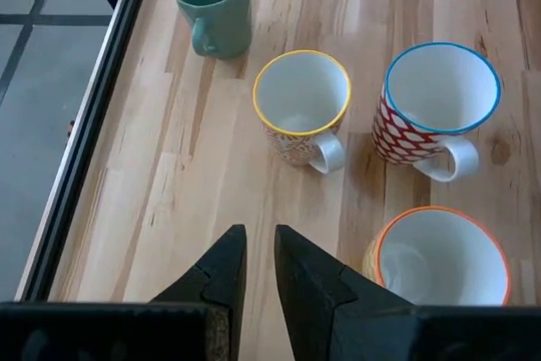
The camera sees the red-and-white patterned mug at pixel [440, 89] at a depth of 292 millimetres.
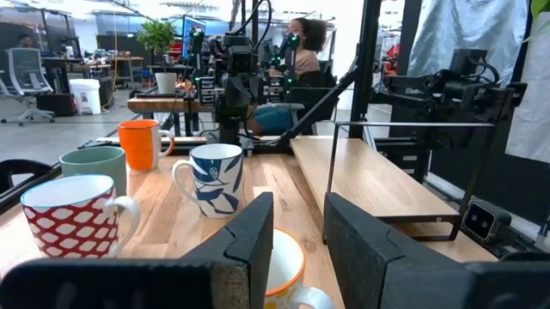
The camera sees the red-patterned mug at pixel [70, 204] at a depth of 273 millimetres.
